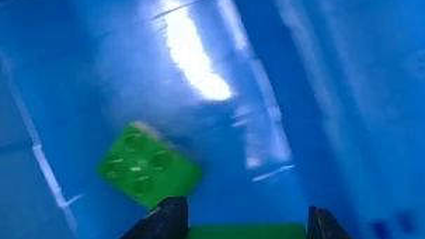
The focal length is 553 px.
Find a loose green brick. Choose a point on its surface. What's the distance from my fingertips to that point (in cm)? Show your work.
Where the fingertips would meet: at (246, 217), depth ≈ 14.9 cm
Loose green brick: at (146, 166), depth ≈ 27.9 cm
Forward = object depth − fingertip depth = 27.9 − 14.9 = 13.0 cm
Right of the fingertips ≈ -5.6 cm
Down from the fingertips ≈ -1.1 cm
Distance = √(forward² + right² + down²) = √(13.0² + (-5.6)² + (-1.1)²) = 14.2 cm
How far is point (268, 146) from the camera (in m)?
0.304
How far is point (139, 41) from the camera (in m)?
0.292
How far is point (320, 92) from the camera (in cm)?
19.6
